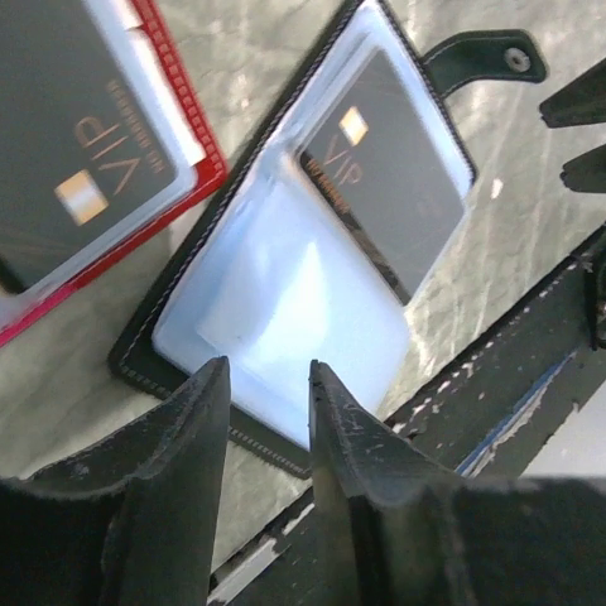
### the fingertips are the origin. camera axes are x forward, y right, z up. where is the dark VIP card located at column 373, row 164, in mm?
(47, 35, 68)

